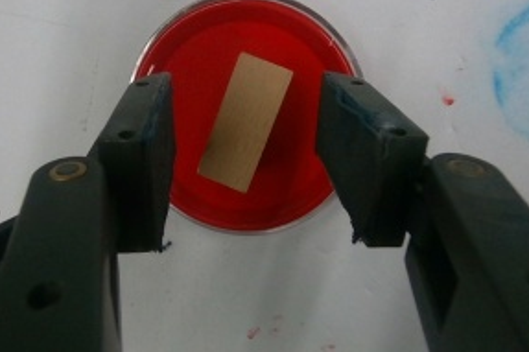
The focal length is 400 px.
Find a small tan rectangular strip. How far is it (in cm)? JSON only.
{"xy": [246, 120], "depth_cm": 10.7}
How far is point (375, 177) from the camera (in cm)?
7.8
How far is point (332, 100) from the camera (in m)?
0.10
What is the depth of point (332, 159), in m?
0.10
